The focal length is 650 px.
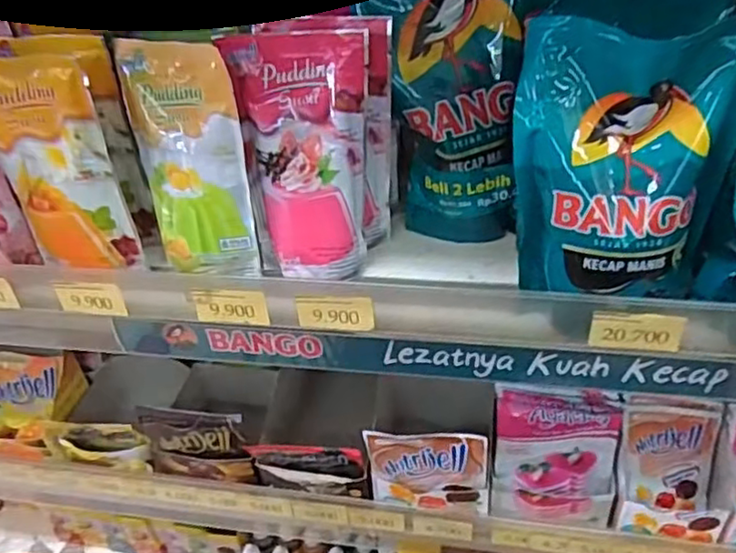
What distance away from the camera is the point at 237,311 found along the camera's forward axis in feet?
1.447

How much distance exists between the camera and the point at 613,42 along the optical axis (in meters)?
0.324

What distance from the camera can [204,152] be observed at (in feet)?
1.416

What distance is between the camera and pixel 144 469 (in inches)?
24.33

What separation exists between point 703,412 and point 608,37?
35.3 cm

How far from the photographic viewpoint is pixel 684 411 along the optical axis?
1.777 feet

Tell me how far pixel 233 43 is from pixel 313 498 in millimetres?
386

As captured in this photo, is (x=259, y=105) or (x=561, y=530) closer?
(x=259, y=105)

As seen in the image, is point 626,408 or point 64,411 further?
point 64,411

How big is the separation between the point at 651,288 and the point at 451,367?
136 mm

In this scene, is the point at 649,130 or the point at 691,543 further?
the point at 691,543

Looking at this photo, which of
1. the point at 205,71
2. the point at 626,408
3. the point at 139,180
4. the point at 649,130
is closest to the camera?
the point at 649,130

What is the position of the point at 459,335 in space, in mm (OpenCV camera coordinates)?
(60, 38, 425)

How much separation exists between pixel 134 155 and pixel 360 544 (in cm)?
46.1

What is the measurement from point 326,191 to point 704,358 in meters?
0.260

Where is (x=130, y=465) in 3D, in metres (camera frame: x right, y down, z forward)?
(-0.225, 0.179, 0.616)

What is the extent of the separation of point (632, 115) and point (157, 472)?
512 millimetres

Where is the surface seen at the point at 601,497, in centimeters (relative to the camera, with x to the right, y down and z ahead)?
(19.8, 18.7, 55.1)

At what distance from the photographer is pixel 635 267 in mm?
366

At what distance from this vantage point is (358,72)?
404 millimetres

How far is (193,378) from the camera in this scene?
26.43 inches

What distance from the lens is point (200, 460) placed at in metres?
0.590

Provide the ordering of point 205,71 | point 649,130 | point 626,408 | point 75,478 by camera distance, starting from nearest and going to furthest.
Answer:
point 649,130
point 205,71
point 626,408
point 75,478
